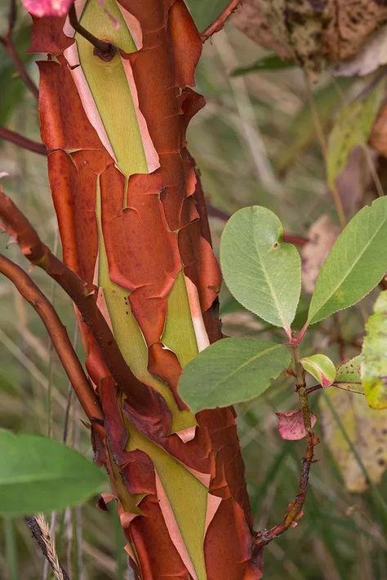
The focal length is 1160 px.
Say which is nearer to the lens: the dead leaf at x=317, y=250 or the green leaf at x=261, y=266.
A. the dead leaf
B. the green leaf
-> B. the green leaf
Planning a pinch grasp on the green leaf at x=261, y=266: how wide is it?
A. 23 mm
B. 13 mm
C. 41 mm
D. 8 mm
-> C. 41 mm
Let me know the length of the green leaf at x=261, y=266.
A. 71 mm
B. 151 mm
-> A. 71 mm
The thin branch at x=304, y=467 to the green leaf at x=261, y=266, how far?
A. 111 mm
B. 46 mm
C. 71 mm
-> A. 111 mm
